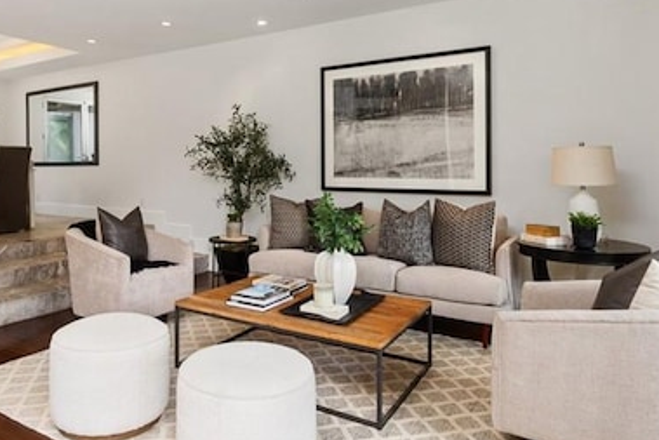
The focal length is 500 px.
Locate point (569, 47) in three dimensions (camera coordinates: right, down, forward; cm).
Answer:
(187, -139, 418)

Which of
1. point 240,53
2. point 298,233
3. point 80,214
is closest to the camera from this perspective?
point 298,233

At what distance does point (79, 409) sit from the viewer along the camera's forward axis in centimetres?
233

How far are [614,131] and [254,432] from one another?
357 cm

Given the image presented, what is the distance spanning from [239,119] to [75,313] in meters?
2.71

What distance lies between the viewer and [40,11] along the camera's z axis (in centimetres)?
418

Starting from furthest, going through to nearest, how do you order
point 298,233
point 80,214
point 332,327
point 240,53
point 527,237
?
1. point 80,214
2. point 240,53
3. point 298,233
4. point 527,237
5. point 332,327

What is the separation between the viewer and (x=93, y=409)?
7.66 ft

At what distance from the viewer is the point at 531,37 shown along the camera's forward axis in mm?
4280

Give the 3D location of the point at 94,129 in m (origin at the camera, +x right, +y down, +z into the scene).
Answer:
(-3.44, -1.32, 6.85)

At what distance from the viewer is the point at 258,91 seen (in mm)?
5532

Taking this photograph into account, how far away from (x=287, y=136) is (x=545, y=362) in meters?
3.68

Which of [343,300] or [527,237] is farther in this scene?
[527,237]

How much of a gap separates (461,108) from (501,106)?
0.32 m

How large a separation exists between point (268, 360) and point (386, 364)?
4.67ft

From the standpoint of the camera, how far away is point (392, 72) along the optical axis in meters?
4.80

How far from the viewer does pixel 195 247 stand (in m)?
6.14

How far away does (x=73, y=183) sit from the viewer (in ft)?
23.8

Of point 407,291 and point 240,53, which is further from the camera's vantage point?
point 240,53

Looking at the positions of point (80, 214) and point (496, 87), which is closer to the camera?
point (496, 87)

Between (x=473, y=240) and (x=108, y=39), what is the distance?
14.5ft

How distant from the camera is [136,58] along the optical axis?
629cm

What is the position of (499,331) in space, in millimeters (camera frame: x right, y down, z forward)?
(737, 480, 2449)
